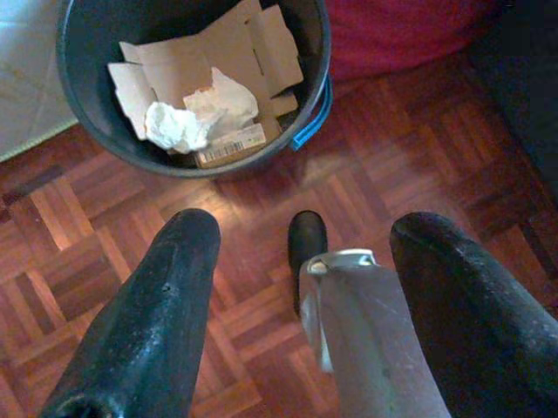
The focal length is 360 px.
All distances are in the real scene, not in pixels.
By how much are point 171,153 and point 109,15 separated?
188 mm

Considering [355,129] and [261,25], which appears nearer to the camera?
[261,25]

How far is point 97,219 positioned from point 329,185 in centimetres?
43.5

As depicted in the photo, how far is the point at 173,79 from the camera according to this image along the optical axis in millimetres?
508

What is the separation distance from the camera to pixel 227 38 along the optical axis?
50.7 cm

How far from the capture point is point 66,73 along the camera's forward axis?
0.380 metres

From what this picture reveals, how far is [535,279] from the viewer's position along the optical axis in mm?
635

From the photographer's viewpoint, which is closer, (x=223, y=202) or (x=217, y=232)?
(x=217, y=232)

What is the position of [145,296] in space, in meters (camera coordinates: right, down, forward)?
(-0.023, 0.015, 0.062)

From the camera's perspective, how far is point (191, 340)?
0.071 meters

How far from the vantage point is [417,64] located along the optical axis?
0.636 m

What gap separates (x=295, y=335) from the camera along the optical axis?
0.640 meters

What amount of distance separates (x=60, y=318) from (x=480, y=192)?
810 millimetres

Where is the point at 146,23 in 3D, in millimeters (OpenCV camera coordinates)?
(-179, -260, 484)

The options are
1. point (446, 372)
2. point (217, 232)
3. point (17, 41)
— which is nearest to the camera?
point (446, 372)

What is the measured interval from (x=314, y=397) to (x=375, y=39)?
62.0 centimetres

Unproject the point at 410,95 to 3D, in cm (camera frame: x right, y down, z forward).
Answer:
(25.4, -21.7, 65.8)

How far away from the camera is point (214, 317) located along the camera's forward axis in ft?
2.083

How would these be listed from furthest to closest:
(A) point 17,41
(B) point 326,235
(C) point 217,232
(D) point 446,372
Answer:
(B) point 326,235 > (A) point 17,41 > (C) point 217,232 > (D) point 446,372

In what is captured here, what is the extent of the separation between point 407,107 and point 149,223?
531mm

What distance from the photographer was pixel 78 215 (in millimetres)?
655

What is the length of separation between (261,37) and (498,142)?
0.485 metres

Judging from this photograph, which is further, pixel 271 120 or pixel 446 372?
pixel 271 120
